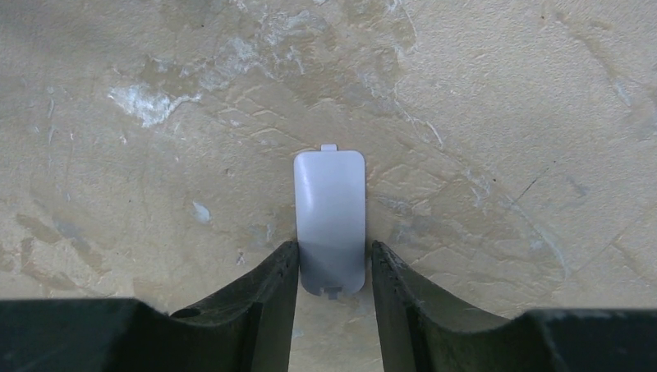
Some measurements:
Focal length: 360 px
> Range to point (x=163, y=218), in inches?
6.0in
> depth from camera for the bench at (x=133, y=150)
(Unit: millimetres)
143mm
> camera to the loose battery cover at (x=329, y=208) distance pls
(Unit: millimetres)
143mm
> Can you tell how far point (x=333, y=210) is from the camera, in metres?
0.143m
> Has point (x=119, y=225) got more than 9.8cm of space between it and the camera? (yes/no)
Yes
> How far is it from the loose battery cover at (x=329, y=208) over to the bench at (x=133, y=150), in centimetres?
8.1cm
